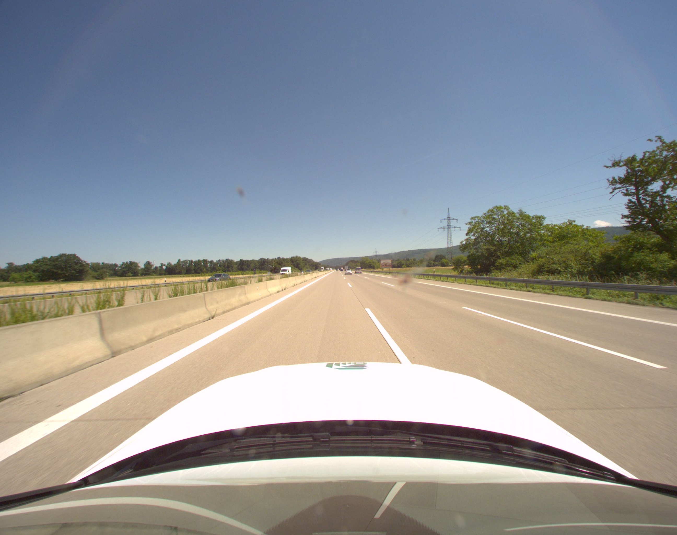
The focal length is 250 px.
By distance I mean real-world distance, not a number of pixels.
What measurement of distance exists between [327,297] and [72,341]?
1041 cm

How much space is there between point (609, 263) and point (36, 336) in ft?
99.3

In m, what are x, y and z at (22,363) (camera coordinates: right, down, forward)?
(-4.28, 1.29, 3.38)

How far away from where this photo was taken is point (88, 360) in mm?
4087

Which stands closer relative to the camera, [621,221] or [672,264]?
[672,264]

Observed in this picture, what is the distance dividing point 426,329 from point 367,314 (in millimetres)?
2588

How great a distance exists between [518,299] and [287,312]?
35.3 ft

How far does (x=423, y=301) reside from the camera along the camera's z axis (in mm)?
11517

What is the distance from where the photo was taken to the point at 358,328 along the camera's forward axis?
6.41 m

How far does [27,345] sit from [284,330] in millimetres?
4112

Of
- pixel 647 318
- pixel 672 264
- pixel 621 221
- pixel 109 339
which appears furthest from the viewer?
pixel 621 221

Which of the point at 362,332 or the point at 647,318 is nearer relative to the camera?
the point at 362,332

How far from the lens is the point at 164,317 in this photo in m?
6.17

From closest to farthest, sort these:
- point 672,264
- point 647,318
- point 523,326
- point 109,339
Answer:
1. point 109,339
2. point 523,326
3. point 647,318
4. point 672,264

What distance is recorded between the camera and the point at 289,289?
19.3 meters

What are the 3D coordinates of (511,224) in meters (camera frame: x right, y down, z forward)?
(22.45, -5.50, 33.79)

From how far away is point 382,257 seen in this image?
76.4 metres

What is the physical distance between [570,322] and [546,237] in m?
32.8

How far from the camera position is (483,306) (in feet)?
32.9

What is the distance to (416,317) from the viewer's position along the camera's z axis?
25.7 ft

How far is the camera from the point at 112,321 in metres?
4.76

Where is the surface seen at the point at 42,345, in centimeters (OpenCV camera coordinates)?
(-433, 113, 364)

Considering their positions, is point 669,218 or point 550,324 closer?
point 550,324
